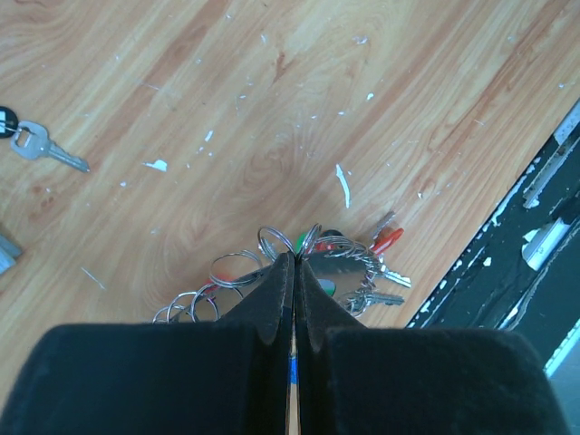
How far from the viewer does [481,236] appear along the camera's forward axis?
28.7 centimetres

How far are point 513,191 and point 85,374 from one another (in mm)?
327

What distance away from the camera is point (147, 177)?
254 millimetres

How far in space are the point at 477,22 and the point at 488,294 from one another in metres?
0.219

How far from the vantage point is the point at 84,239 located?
0.821 feet

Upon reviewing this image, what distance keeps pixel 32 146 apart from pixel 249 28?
17.5 centimetres

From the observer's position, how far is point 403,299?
28.1 cm

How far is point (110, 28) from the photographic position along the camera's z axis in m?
0.247

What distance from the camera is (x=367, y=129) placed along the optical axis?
0.890ft

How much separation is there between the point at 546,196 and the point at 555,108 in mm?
73

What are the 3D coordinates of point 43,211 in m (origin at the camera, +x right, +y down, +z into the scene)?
(-0.178, -0.006, 0.246)

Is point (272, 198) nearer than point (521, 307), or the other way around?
point (272, 198)

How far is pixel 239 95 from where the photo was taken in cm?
25.9

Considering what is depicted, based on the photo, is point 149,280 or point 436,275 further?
point 436,275

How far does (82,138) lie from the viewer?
0.812 feet

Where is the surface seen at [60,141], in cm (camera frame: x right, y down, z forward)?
(-16.5, -5.5, 24.6)

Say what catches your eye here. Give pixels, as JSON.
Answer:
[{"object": "keyring", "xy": [372, 264]}]
